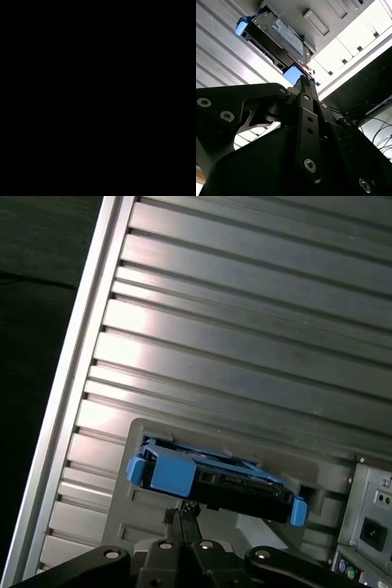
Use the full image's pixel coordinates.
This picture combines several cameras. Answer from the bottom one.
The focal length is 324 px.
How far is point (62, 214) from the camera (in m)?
1.18
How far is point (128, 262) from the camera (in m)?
0.37
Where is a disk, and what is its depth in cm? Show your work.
Position in the image: (222, 482)
Edge pixels: (130, 459), (307, 506)
Apparent size = sqrt((307 - 130)^2 + (506 - 459)^2) = 183 px
True size: about 11.4 cm
Distance from the camera = focal length * true size / apparent size = 324 * 11.4 / 183 = 20.2 cm
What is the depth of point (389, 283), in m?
0.37
